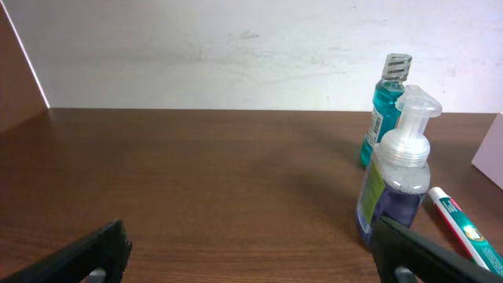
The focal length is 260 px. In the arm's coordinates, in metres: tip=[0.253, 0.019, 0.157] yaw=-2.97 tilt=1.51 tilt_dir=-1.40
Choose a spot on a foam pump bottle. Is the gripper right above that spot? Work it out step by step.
Foam pump bottle: pixel (397, 177)
Going straight down, the gripper lands: below the picture
Gap right in the picture ≈ 0.135 m
Gap up in the picture ≈ 0.121 m
Picture right, in the arm's axes = (cos(yaw), sin(yaw)) = (cos(-2.97), sin(-2.97)) = (-0.985, -0.171)
Picture up, in the arm's axes = (-sin(yaw), cos(yaw)) = (0.171, -0.985)
Move = gap right × picture right + gap up × picture up = 0.135 × (-0.985, -0.171) + 0.121 × (0.171, -0.985) = (-0.112, -0.142) m
New position = tip + move = (0.253, 0.019) + (-0.112, -0.142) = (0.141, -0.123) m
Length of the move = √((-0.112)² + (-0.142)²) = 0.181 m
Lined up (within 0.02 m)? 0.181 ≥ 0.02, so no
